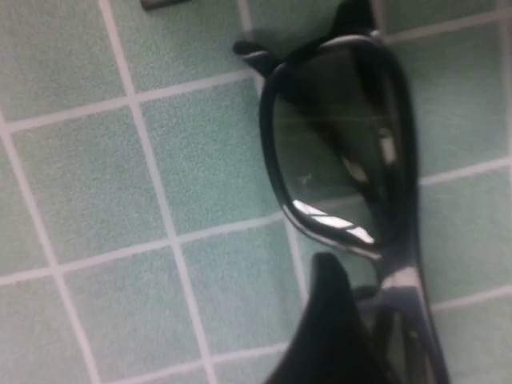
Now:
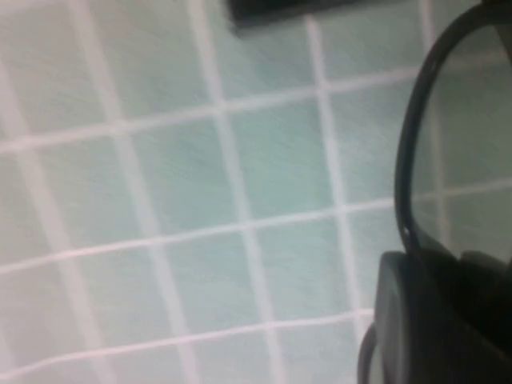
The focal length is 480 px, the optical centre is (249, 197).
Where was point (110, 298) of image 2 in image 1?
[6, 342]
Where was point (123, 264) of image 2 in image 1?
[20, 298]
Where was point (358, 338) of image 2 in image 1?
hidden
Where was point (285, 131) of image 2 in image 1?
[214, 124]
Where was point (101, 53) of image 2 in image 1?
out of view
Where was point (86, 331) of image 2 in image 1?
out of view
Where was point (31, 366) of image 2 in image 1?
out of view
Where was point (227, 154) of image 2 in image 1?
[144, 155]
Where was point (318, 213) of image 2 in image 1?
[260, 221]
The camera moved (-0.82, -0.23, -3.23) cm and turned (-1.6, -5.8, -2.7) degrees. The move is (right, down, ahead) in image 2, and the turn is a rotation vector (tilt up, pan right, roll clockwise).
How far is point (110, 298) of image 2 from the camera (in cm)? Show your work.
Match in image 1: (6, 342)
Lens distortion: small
Corrected for the turn = (6, 342) rotated by (1.6, 5.8, 2.7) degrees = (60, 312)
Parallax in x = 60 - 110 = -50 px
Pixels from centre = 60 - 249 = -189 px
Depth = (focal length * move right - pixels from centre * move ahead) / parallax = (480 * (-0.82) - (-189) * (-3.23)) / (-50) = (-393.6 - 610.47) / (-50) = -1004.07 / (-50) = 20.1 cm
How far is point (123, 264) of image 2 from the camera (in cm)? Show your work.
Match in image 1: (20, 298)
Lens distortion: small
Corrected for the turn = (20, 298) rotated by (1.6, 5.8, 2.7) degrees = (74, 271)
Parallax in x = 74 - 123 = -49 px
Pixels from centre = 74 - 249 = -175 px
Depth = (focal length * move right - pixels from centre * move ahead) / parallax = (480 * (-0.82) - (-175) * (-3.23)) / (-49) = (-393.6 - 565.25) / (-49) = -958.85 / (-49) = 19.6 cm
